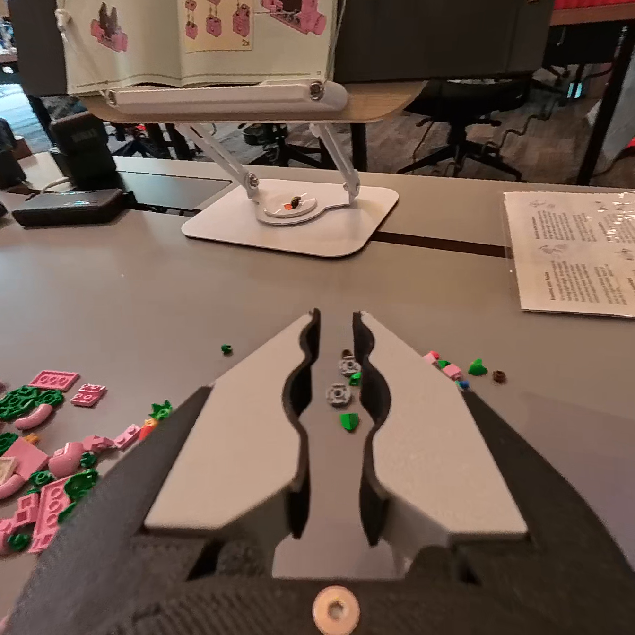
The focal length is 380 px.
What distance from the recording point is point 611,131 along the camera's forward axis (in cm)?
167.0

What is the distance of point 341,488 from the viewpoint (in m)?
0.195

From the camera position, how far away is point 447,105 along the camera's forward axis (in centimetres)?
185.9

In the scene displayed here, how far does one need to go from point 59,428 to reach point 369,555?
0.216 meters

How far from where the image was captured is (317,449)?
21.5 centimetres

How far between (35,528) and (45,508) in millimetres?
11

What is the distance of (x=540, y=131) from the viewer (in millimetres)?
2706

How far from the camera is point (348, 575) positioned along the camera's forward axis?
0.532ft

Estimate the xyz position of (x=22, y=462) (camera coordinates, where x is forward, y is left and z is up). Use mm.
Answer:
(232, 175, -90)

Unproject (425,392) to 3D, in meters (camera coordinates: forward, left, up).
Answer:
(0.090, -0.027, -0.019)

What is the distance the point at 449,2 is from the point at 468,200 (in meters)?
0.223

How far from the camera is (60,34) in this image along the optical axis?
0.382 meters

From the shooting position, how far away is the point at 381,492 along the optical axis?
0.067m

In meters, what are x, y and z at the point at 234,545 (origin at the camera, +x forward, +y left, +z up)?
(0.059, 0.013, -0.037)

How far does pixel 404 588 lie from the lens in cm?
4.8
